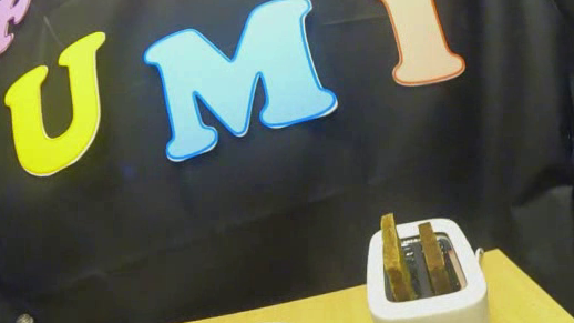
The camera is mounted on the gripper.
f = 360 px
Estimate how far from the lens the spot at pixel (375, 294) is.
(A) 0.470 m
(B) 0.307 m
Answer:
B
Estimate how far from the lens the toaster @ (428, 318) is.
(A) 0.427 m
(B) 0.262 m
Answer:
B
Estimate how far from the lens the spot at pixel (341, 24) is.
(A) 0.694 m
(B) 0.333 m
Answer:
A
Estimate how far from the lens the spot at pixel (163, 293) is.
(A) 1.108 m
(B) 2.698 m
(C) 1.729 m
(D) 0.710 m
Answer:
D
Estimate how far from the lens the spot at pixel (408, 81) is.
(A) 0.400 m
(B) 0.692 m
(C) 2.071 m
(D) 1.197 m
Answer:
B
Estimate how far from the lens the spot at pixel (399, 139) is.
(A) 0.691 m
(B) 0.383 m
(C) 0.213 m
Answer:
A
